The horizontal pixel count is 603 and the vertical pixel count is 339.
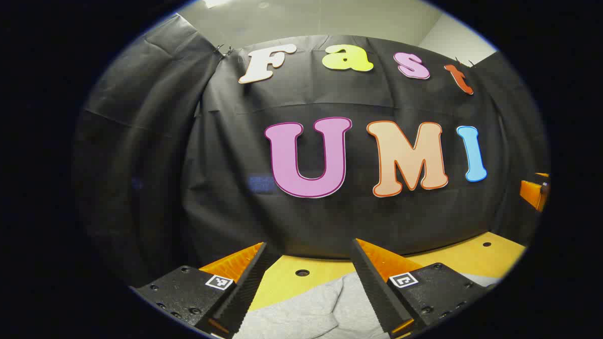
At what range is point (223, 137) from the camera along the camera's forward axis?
0.642 m

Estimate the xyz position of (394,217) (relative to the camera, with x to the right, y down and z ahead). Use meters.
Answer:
(0.353, 0.208, 0.518)

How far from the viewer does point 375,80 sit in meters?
0.593

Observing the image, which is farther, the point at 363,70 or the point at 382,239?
the point at 363,70

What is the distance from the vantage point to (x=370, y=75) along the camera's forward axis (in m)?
0.598

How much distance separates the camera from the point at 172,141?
500 mm

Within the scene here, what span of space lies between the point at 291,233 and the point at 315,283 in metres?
0.255

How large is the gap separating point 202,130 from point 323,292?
87.8 centimetres

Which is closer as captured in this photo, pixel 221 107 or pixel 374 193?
pixel 374 193

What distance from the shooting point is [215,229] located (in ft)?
1.948

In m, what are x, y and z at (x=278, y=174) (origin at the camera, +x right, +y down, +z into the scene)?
(-0.090, 0.022, 0.612)

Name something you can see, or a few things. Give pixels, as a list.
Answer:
- yellow perforated tabletop [470, 257]
- soft grey knit garment [309, 315]

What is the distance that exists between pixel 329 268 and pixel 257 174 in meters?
0.522

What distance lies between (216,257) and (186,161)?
0.518 m

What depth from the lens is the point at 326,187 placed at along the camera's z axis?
0.567 meters

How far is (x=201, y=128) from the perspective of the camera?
63.6 cm

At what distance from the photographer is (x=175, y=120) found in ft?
1.655
